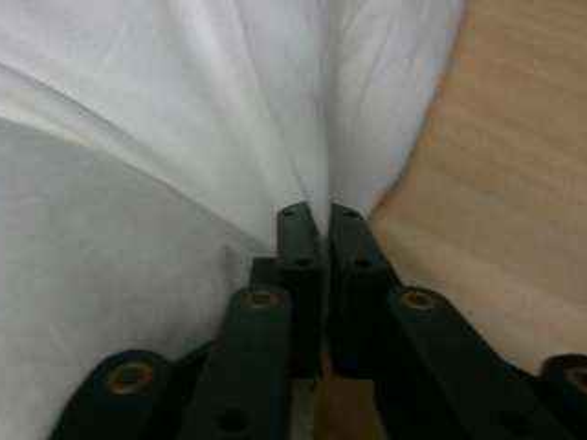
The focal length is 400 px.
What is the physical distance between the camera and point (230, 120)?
0.139 metres

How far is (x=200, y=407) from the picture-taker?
0.170 ft

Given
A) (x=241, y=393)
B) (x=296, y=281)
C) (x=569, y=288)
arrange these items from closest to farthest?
1. (x=241, y=393)
2. (x=296, y=281)
3. (x=569, y=288)

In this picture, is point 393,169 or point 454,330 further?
point 393,169

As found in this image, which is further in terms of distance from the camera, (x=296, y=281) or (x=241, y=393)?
(x=296, y=281)

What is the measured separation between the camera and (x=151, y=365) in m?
0.060

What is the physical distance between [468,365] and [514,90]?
0.126m

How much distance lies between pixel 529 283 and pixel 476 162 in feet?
0.145

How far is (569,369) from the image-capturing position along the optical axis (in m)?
0.061

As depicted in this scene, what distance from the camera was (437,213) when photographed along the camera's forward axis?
0.138 meters

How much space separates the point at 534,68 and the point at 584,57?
16 millimetres

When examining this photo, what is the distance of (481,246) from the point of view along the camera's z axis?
0.135 meters

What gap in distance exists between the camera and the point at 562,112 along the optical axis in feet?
0.467

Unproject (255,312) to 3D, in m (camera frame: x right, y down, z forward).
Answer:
(-0.007, 0.016, 0.068)

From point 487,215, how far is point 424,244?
0.98 inches

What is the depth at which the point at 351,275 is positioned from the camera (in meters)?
0.075

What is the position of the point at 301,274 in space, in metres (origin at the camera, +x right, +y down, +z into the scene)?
(0.001, 0.010, 0.077)

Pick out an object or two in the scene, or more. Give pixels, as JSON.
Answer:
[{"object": "cloth", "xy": [72, 184]}]
